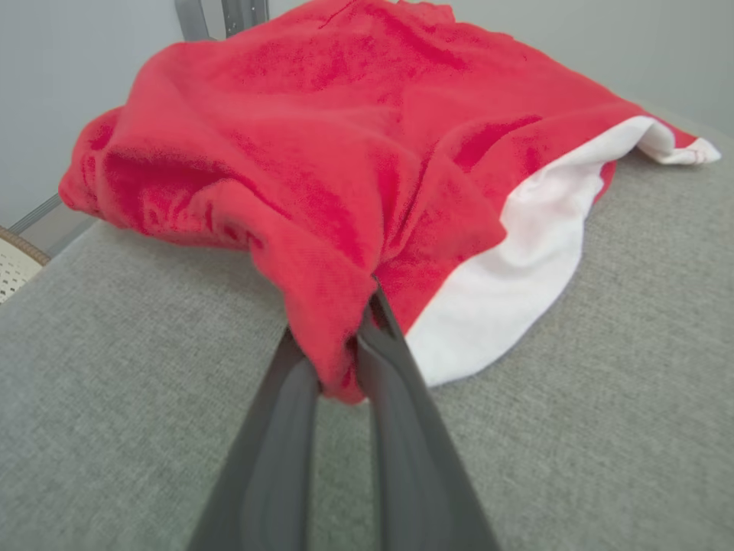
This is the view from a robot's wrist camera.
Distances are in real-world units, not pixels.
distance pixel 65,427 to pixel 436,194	15.6 centimetres
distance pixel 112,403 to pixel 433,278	12.1 centimetres
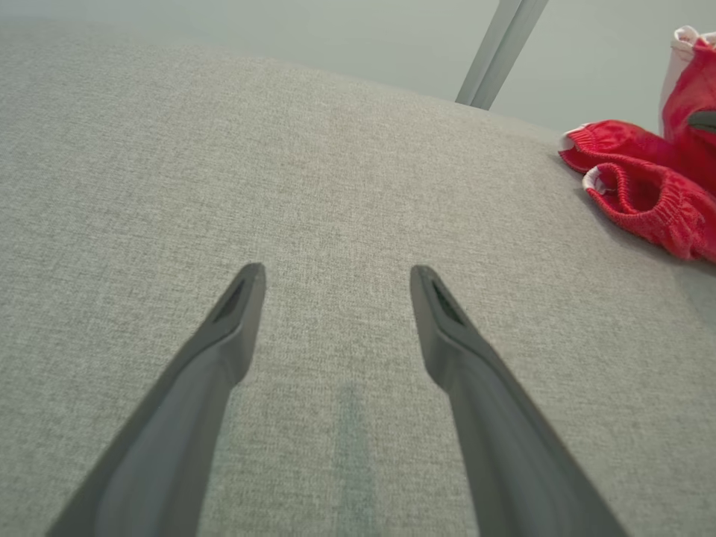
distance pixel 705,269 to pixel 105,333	37.3 centimetres
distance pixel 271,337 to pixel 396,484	7.1 centimetres
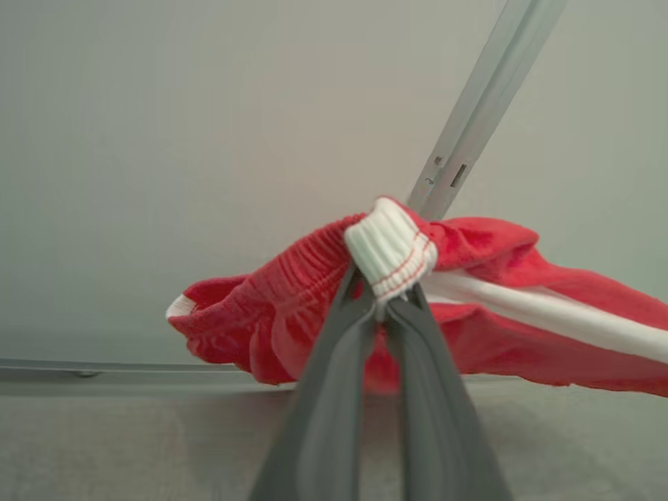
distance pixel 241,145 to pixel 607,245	64.6 centimetres
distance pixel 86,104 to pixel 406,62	31.4 centimetres
